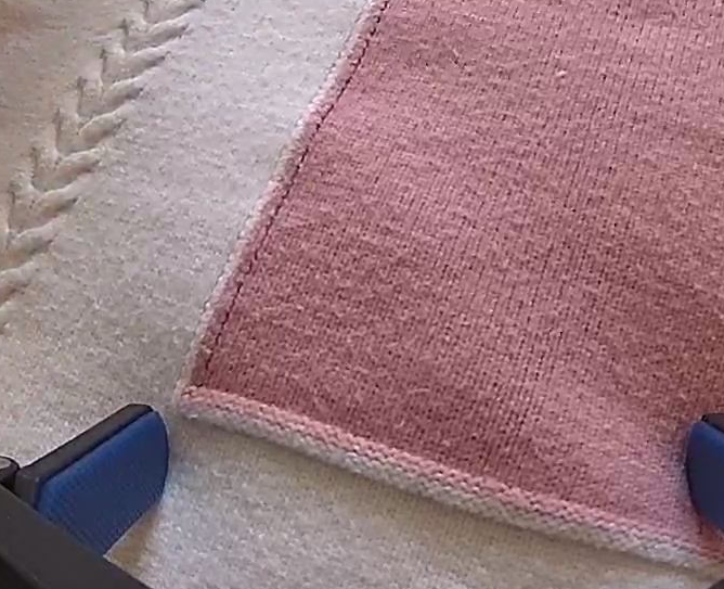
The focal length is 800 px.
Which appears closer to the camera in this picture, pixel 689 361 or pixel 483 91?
pixel 689 361

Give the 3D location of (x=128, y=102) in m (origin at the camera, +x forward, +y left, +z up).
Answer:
(0.187, 0.057, 0.045)

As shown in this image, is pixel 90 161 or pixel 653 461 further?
pixel 90 161

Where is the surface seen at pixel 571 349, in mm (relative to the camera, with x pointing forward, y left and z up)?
(150, -40, -11)

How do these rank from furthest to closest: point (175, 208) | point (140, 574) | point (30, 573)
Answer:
point (175, 208) > point (140, 574) > point (30, 573)

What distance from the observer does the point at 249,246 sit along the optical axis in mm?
166

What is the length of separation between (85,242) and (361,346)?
0.066m

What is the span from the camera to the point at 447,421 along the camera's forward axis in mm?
146

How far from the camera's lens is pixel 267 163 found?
0.175m

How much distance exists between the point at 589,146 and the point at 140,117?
10.4 centimetres

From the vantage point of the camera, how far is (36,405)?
0.154m

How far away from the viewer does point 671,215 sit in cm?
16.1

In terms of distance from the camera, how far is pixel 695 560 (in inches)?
5.17

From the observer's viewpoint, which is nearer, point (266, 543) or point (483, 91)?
point (266, 543)

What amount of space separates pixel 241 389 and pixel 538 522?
0.197 feet

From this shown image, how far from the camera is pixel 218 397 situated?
153 mm

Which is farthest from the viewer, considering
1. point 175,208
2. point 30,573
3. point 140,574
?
point 175,208

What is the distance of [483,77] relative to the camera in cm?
18.1

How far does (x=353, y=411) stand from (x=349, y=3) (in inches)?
4.17

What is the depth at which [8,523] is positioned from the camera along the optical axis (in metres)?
0.077

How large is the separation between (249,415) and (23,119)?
0.099 metres

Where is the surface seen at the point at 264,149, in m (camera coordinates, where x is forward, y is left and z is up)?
(0.177, 0.022, 0.032)

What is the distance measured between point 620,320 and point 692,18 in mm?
90
